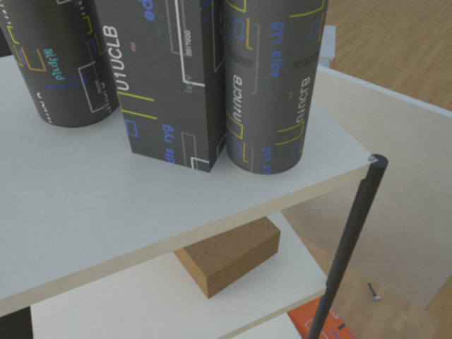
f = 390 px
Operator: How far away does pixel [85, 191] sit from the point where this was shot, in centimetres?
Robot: The depth is 25.3 cm.
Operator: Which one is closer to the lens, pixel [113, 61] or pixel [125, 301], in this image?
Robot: Pixel [113, 61], it seems.
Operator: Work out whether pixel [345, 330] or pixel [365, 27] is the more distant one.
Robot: Pixel [365, 27] is the farther one.
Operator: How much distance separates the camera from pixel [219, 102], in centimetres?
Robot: I'd say 24.6 cm.
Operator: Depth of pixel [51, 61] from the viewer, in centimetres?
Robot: It's 25.5 cm away.
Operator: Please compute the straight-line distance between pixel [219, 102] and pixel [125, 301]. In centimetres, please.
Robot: Roughly 23.9 cm in a straight line.
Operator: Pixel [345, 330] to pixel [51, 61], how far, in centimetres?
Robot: They're about 60.6 cm apart.
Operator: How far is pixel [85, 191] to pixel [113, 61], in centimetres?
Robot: It's about 8.6 cm.
